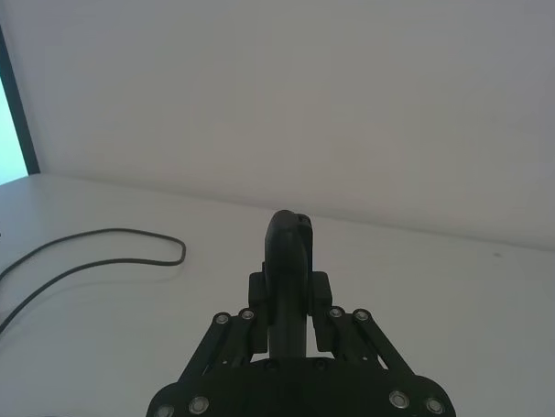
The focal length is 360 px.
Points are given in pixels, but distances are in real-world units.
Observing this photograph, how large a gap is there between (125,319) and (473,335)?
0.356m

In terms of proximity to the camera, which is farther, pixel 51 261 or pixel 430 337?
pixel 51 261

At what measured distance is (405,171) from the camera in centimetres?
55.3

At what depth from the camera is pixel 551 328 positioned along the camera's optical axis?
38.0 cm

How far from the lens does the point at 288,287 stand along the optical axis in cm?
15.5

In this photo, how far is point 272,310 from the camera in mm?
156

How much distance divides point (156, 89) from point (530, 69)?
21.74 inches

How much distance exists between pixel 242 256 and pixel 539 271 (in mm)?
390

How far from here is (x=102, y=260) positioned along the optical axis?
0.455 meters

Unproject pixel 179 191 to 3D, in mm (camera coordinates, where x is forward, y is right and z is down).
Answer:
(702, -191, -34)

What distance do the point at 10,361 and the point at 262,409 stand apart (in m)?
0.332

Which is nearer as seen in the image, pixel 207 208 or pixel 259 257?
pixel 259 257

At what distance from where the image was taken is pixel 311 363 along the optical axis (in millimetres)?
113

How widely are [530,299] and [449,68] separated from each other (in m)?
0.303

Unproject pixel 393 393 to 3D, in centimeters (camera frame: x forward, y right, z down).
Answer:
(10.2, 3.3, 5.2)

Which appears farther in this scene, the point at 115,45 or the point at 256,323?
the point at 115,45

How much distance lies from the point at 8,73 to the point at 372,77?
711 mm

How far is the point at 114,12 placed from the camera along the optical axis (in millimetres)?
580

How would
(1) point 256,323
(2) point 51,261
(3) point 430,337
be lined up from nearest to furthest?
(1) point 256,323
(3) point 430,337
(2) point 51,261

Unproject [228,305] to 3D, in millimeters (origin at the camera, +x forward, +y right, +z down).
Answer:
(390, -53, 105)

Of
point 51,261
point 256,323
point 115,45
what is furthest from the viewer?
point 115,45

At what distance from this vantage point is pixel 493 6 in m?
0.436

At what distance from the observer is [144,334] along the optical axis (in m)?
0.351
